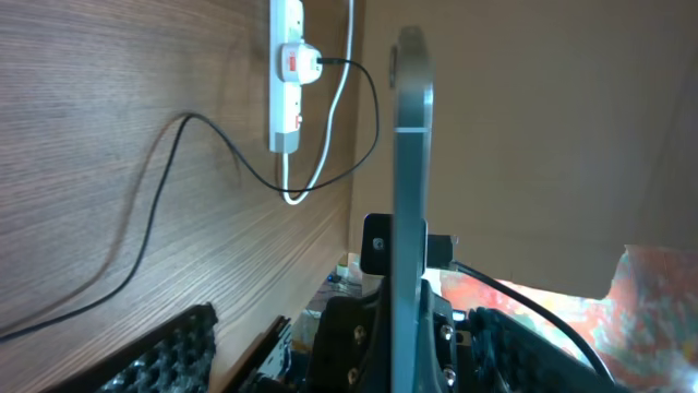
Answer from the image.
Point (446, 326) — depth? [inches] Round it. approx. 7 inches
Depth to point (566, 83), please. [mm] approx. 711 millimetres
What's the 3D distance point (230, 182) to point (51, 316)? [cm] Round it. approx. 22 centimetres
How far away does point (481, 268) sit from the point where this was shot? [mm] approx. 911 millimetres
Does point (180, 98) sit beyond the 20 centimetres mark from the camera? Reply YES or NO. YES
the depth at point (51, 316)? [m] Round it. approx. 0.25 metres
